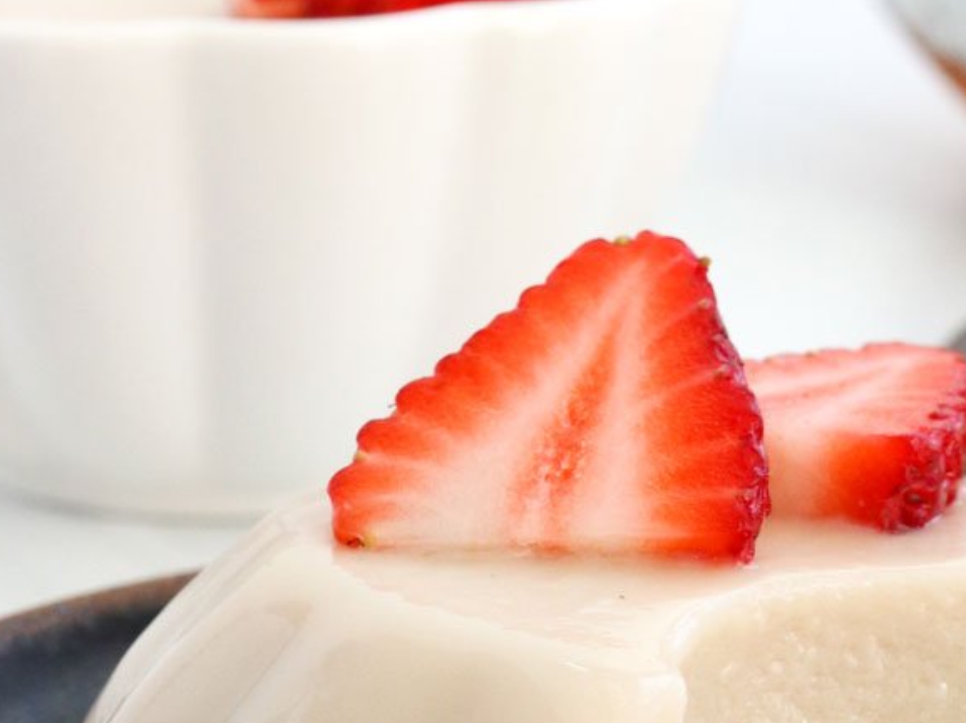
From where the picture was taken, the strawberry slice on plate at (576,424) is about 34.1 cm away.
